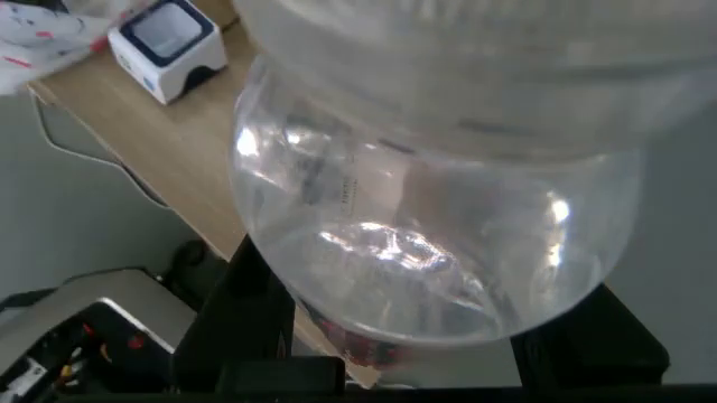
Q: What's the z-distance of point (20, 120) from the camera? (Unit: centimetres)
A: 116.6
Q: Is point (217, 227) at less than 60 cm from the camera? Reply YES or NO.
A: YES
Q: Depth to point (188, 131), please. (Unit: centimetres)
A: 47.5
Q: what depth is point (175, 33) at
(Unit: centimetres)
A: 45.4
